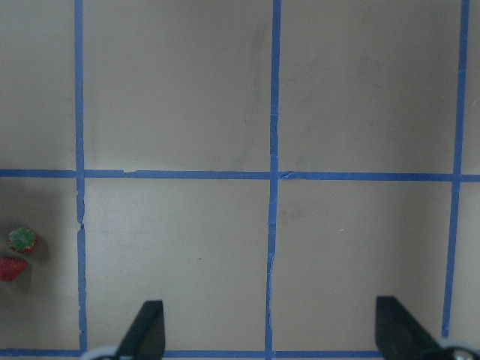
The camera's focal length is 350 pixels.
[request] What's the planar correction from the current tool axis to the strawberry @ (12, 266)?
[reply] left 11.6 inches, down 2.9 inches
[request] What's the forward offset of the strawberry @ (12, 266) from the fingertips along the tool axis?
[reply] 10.0 inches
